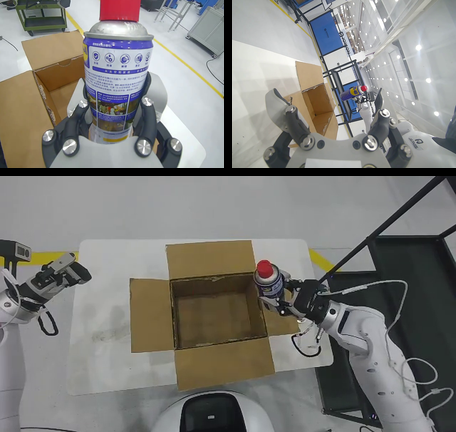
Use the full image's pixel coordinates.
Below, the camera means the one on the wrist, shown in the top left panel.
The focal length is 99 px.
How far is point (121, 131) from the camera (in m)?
0.106
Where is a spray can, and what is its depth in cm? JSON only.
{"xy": [116, 73], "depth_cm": 7.5}
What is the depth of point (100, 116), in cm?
9.7
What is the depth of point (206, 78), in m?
1.751
